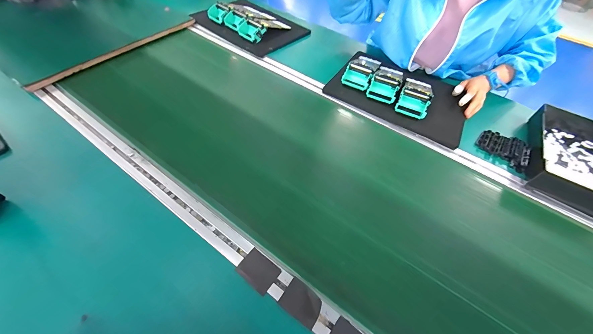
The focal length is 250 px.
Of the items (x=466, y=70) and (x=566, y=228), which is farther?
(x=466, y=70)

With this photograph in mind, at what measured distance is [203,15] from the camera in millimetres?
834

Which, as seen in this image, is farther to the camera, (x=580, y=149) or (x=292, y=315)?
(x=580, y=149)

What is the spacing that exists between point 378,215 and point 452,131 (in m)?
0.29

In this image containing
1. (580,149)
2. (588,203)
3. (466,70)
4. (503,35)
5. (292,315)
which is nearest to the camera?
(292,315)

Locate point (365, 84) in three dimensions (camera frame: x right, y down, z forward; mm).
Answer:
(177, -211, 637)

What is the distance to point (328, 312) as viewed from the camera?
359 mm

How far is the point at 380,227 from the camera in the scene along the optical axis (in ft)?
2.31

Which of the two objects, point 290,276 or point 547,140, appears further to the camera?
point 547,140

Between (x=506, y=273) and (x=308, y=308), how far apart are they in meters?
0.40

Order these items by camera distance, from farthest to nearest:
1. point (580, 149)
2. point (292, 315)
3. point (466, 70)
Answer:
1. point (466, 70)
2. point (580, 149)
3. point (292, 315)

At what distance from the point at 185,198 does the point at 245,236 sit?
5.50 inches

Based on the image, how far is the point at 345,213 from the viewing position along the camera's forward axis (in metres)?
0.76

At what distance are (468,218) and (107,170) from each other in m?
0.84

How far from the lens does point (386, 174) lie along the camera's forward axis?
0.73 metres

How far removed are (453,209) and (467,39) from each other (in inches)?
16.52

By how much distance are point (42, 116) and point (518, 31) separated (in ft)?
3.90

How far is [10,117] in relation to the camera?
580 millimetres

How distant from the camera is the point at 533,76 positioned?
68.6 cm

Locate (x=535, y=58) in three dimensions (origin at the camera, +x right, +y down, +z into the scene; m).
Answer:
(0.640, -0.290, 0.666)

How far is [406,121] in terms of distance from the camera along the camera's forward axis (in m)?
0.61

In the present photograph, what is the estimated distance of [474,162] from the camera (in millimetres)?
553

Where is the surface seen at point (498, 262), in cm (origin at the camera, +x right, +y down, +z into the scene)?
(40.3, 19.0, 49.8)
